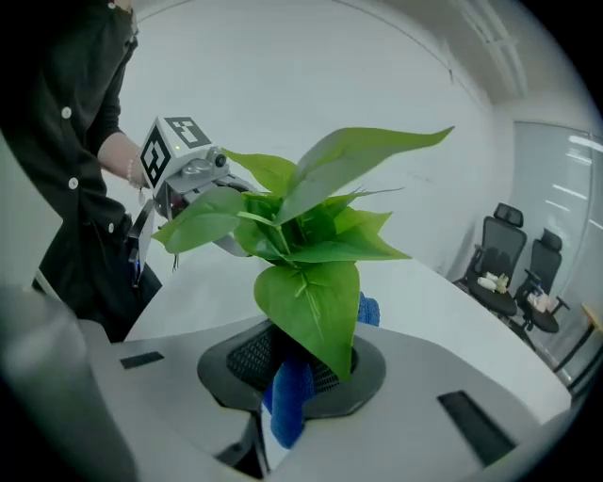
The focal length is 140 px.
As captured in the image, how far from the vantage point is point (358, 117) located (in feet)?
1.657

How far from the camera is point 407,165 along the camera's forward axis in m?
0.635

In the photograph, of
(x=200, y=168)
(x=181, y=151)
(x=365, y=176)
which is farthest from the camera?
(x=365, y=176)

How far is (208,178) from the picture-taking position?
15.4 centimetres

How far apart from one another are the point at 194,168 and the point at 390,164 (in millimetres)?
824

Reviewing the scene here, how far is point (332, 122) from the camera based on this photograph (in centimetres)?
50.4

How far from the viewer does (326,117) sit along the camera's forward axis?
1.610 feet

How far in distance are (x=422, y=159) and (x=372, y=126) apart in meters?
0.408

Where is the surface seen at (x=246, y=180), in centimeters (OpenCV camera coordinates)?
(-21.9, -24.2, 52.6)

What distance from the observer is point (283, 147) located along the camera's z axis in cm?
51.4

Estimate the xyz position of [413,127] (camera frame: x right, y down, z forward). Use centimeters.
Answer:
(63.2, -63.8, 54.9)

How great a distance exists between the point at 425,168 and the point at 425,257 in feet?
2.394

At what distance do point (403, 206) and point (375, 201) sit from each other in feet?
0.749

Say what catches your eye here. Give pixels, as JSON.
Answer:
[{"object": "blue cloth", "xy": [288, 404]}]

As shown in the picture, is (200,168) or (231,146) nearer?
(200,168)

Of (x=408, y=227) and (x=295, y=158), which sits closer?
(x=295, y=158)

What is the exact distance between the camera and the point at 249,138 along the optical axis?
0.477 meters

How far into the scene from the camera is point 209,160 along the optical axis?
6.01 inches
